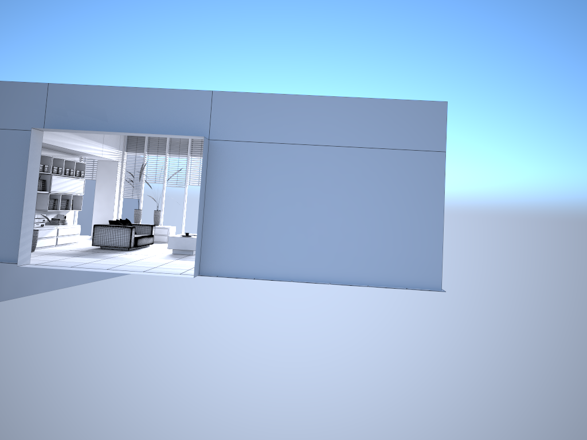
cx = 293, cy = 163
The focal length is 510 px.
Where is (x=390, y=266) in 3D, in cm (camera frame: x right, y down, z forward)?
(156, 164, 810)

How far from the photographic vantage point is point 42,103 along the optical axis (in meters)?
8.61

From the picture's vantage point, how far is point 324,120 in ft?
27.4

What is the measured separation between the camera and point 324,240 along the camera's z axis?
818 centimetres

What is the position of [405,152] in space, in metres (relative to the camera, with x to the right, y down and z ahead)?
(1.83, -0.19, 8.25)

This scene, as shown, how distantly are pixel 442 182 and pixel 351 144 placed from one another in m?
1.59

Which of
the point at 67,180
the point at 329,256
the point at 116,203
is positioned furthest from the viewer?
the point at 116,203

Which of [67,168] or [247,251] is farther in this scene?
[67,168]

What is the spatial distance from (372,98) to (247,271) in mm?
3489

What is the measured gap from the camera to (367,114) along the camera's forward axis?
8333 mm

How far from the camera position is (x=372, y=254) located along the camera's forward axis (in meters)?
8.13

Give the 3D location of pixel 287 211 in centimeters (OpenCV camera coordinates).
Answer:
(-10, 77, 825)

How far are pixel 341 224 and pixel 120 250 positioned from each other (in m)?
5.72

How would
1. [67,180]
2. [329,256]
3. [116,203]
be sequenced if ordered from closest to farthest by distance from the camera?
[329,256] → [67,180] → [116,203]

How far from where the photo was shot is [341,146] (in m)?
8.31

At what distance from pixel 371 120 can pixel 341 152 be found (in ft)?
2.35

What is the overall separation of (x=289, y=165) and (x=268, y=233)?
116cm

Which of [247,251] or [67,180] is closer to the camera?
[247,251]

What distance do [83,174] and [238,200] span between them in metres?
6.60

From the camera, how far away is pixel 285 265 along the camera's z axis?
817 cm

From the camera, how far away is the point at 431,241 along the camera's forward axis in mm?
8104

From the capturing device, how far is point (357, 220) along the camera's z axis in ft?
26.9

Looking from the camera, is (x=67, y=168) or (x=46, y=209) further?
(x=67, y=168)
